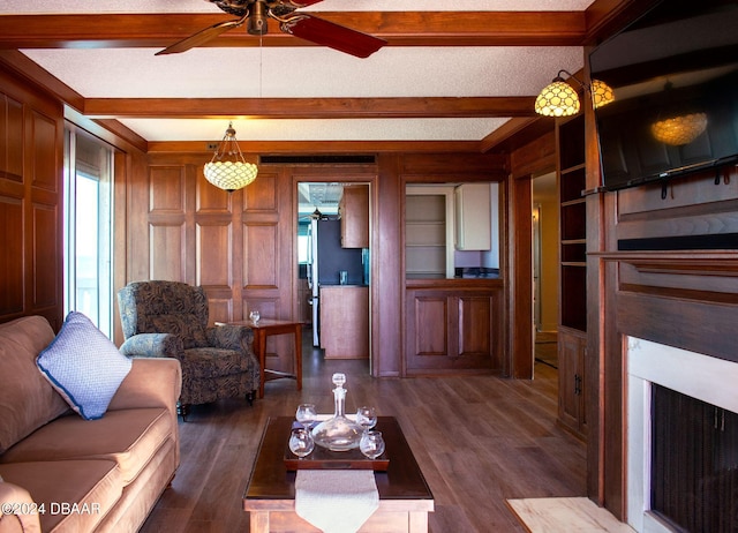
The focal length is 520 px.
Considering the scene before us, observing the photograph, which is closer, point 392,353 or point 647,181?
point 647,181

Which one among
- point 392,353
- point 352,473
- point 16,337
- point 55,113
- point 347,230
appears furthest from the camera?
point 347,230

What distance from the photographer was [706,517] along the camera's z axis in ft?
6.65

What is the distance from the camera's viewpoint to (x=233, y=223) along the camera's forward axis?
5746mm

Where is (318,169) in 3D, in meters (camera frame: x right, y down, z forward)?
(-0.56, -1.08, 5.77)

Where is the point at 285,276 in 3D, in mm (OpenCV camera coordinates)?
(-924, 108, 5746)

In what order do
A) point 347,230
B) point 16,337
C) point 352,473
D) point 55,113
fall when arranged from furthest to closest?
1. point 347,230
2. point 55,113
3. point 16,337
4. point 352,473

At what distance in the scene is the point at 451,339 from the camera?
5.87 meters

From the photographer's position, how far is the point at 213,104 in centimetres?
422

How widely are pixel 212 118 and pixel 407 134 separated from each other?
2013 mm

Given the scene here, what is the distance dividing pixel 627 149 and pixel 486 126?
2975 millimetres

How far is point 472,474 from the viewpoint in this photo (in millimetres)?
3029

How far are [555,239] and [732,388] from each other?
7.49 metres

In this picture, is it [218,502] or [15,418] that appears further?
[218,502]

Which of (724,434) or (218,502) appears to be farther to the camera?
(218,502)

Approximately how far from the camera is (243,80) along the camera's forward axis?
3766 millimetres

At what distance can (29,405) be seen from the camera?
2.23 metres

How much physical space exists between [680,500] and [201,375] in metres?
3.26

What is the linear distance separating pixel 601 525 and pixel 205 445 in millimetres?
2433

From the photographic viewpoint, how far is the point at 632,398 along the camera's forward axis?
2.46 metres

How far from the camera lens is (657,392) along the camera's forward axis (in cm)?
233

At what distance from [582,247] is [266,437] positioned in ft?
9.75

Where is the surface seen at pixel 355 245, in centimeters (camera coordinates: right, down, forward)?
(-18, -29, 700)
